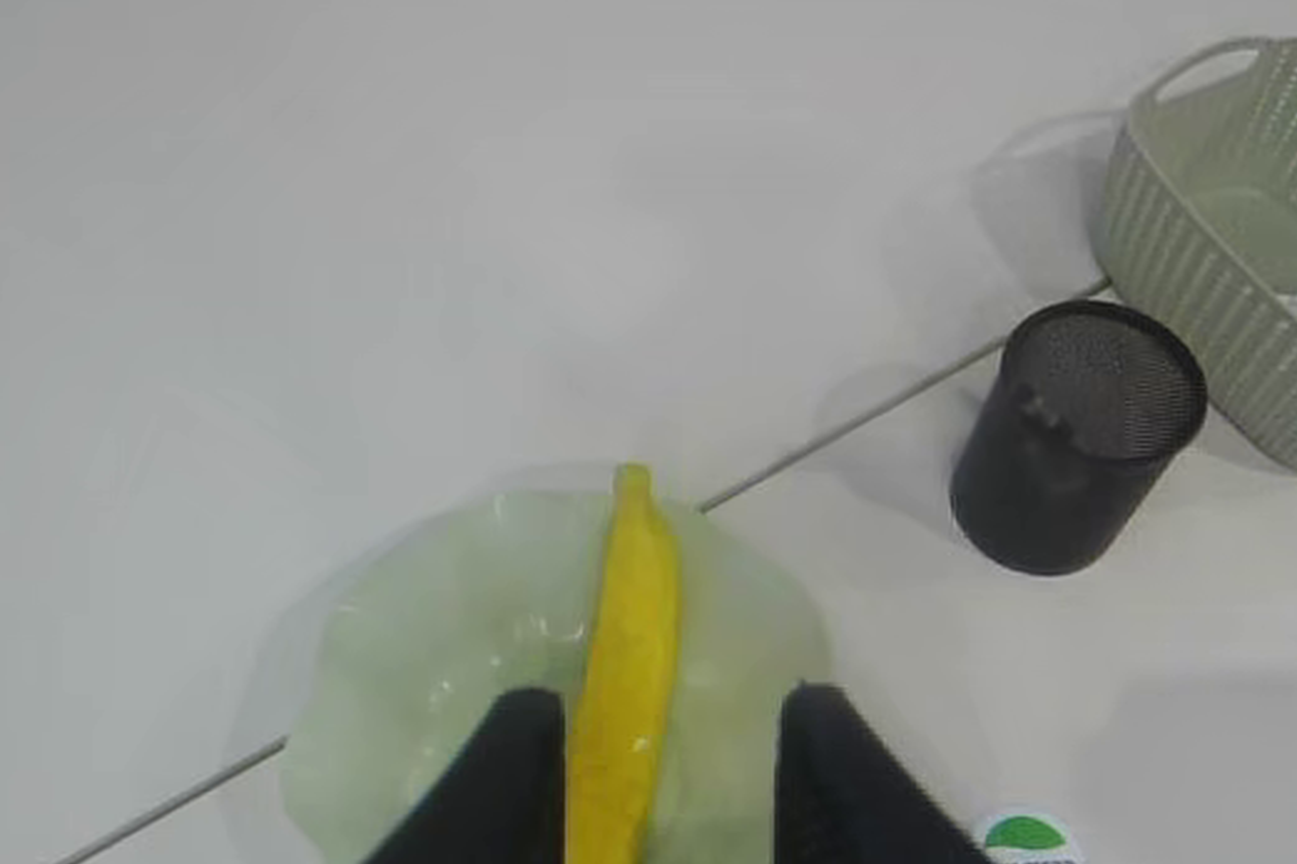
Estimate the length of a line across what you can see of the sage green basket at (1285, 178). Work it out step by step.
Physical span ≈ 21.9 cm
Edges: (1269, 41), (1269, 456)
Span in pixels = 456 - 41 = 415 px
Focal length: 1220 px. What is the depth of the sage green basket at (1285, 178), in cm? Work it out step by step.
Distance = focal length · physical span / span in pixels = 1220 · 21.9 / 415 = 64.4 cm
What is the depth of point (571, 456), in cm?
60.3
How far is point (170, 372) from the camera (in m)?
0.624
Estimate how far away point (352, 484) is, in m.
0.592
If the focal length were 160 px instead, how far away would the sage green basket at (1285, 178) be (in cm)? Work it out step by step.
Distance = focal length · physical span / span in pixels = 160 · 21.9 / 415 = 8.4 cm
